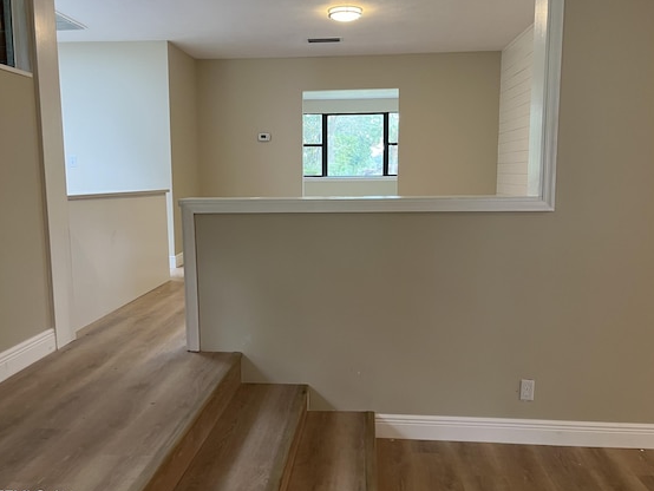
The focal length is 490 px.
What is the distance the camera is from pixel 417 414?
263 centimetres

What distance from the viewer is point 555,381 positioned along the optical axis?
255cm

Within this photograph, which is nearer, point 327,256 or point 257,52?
point 327,256

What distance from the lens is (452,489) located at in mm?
2233

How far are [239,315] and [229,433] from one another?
0.67m

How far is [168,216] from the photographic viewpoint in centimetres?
521

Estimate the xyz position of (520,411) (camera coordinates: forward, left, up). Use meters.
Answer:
(2.59, -0.99, -0.85)

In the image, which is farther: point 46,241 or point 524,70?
point 524,70

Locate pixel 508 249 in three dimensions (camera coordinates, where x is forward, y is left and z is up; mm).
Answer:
(2479, -893, -20)

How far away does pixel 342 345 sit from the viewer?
2.62 meters

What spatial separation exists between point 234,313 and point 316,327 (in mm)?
453

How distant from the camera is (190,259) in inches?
103

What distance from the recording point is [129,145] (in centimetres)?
515

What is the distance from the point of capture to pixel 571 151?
2.39m

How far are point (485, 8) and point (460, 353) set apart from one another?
9.90ft

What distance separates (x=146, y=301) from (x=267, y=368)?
1.59m

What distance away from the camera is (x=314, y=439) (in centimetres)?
237

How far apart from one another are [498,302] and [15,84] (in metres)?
2.64

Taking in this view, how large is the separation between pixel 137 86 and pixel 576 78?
167 inches

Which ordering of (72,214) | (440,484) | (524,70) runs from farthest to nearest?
(524,70), (72,214), (440,484)

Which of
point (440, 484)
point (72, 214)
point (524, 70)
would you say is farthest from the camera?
point (524, 70)

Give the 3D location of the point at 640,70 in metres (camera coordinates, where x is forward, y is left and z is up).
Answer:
(2.35, -1.45, 0.81)
